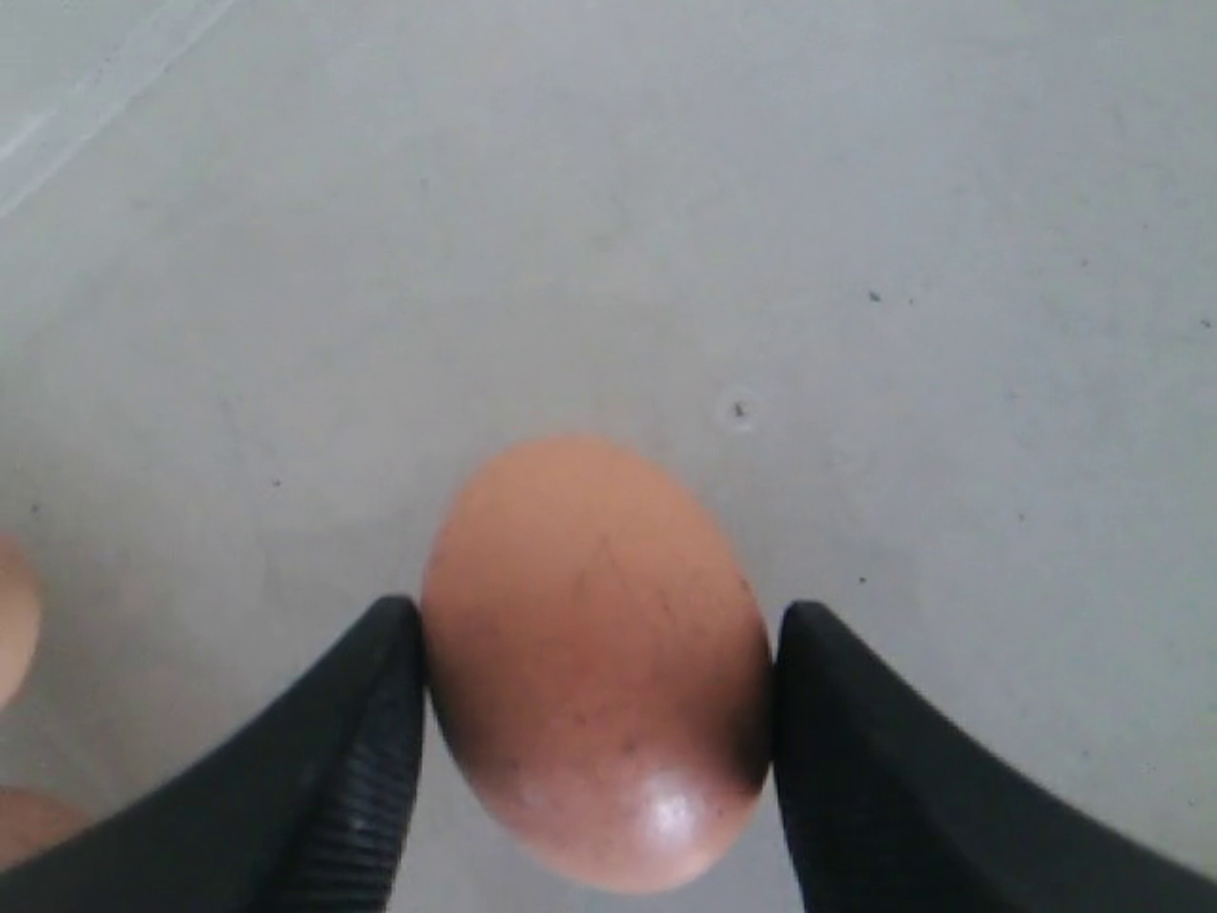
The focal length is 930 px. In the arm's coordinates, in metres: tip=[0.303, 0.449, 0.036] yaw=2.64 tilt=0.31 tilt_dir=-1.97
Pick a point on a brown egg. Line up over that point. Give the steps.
Brown egg: pixel (594, 666)
Spot straight below the gripper: (601, 666)
Offset right in the image ~ -0.002 m
Offset up in the image ~ 0.005 m
Image right, in the arm's axes = (cos(yaw), sin(yaw)) = (cos(2.64), sin(2.64)) = (-0.877, 0.481)
Image up, in the arm's axes = (-sin(yaw), cos(yaw)) = (-0.481, -0.877)
Move = offset right * image right + offset up * image up = -0.002 * (-0.877, 0.481) + 0.005 * (-0.481, -0.877) = (-0.001, -0.005) m
Goal = tip + move = (0.303, 0.449) + (-0.001, -0.005) = (0.302, 0.444) m
Distance to move = sqrt((-0.001)**2 + (-0.005)**2) = 0.005 m
Lined up before the move (within 0.02 m)? 0.005 < 0.02, so yes
